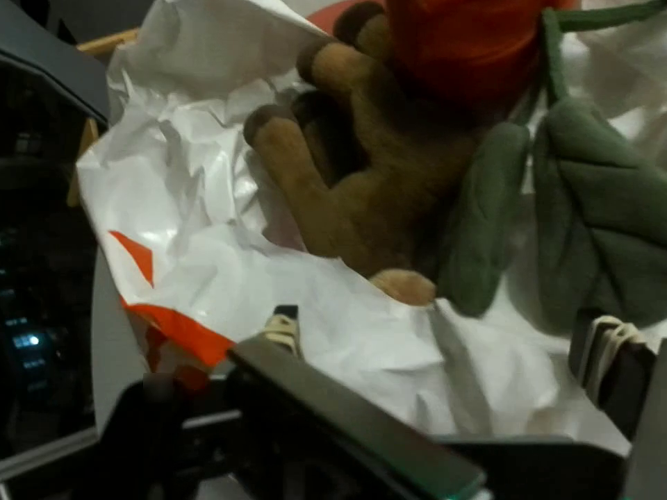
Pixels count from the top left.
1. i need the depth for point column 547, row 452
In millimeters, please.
91mm or so.
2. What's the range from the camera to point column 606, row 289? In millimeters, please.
Approximately 173mm.
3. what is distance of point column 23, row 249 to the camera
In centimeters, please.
Roughly 253.1cm.
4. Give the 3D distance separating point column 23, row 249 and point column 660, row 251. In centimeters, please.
About 287.7cm, straight-line.
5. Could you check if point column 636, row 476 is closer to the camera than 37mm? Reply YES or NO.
NO
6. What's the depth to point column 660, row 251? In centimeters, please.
Roughly 15.9cm from the viewpoint.
